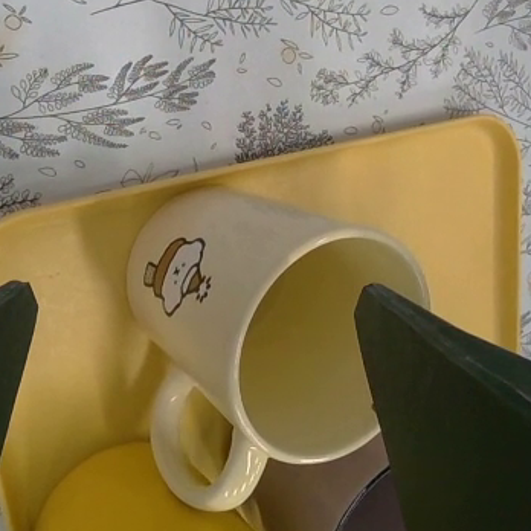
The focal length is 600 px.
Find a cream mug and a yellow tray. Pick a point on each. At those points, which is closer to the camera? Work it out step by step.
Cream mug: at (243, 284), depth ≈ 18.1 cm
Yellow tray: at (437, 185), depth ≈ 32.8 cm
Comparison: 18.1 < 32.8
Answer: cream mug
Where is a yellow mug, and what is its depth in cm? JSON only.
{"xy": [110, 521], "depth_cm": 21.6}
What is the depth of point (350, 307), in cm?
23.7
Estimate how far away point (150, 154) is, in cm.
25.5
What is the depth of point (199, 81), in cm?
25.8
